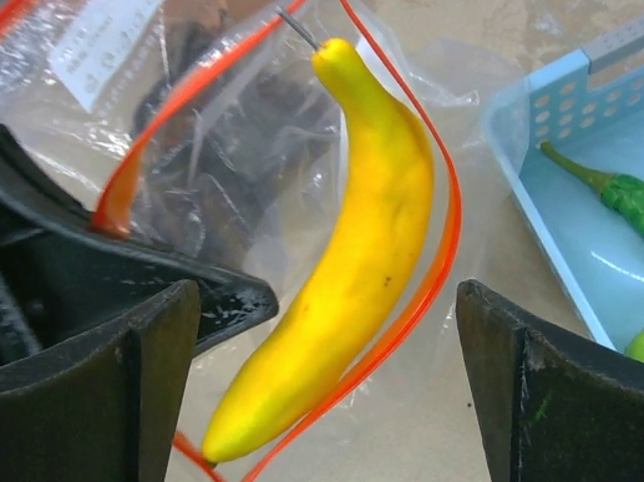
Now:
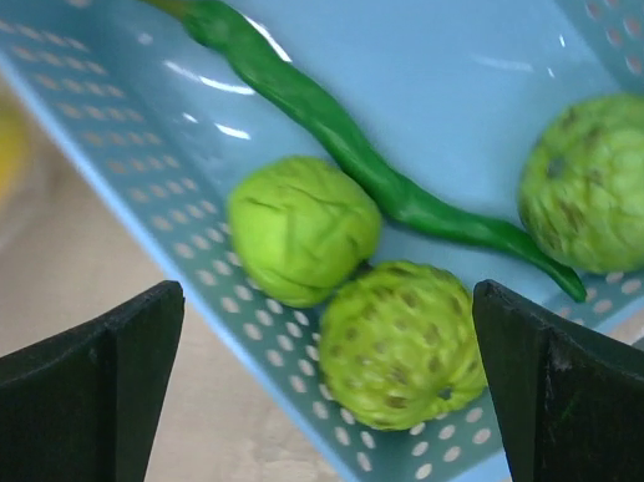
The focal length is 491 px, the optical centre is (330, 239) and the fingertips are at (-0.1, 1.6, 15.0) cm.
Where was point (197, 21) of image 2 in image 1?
[618, 189]
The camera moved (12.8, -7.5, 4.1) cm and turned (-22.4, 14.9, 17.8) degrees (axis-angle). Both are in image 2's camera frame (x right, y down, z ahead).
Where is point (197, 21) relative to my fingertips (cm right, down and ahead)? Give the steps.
Match in image 1: (618, 189)
Lens distortion: small
Corrected for the turn = (618, 189) rotated by (22.4, -14.9, -17.8) degrees = (437, -79)
Parallax in x = 437 - 197 = 240 px
Pixels from centre = 437 - 330 = 107 px
Depth = (focal length * move right - pixels from centre * move ahead) / parallax = (491 * 12.8 - 107 * 4.1) / 240 = (6284.8 - 438.7) / 240 = 5846.1 / 240 = 24.4 cm
Right of the camera ≈ -6.7 cm
Down from the camera ≈ -10.9 cm
Offset = (right, down, depth) - fingertips = (-6.7, -10.9, 24.4) - (-0.1, 1.6, 15.0) = (-6.6, -12.5, 9.4) cm
If I closed now, would that point be between the fingertips? no
